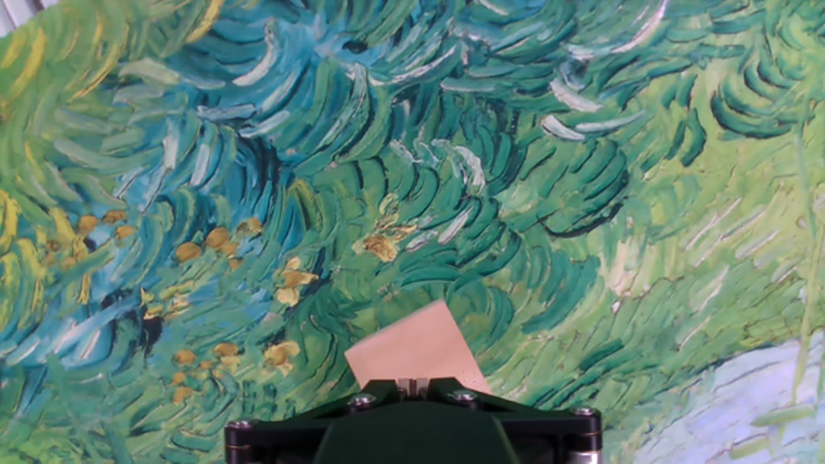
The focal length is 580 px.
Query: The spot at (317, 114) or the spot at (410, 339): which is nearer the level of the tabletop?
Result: spot at (317, 114)
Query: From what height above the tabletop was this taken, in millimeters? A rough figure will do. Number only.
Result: 373
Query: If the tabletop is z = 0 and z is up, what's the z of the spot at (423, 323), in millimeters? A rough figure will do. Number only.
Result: 58
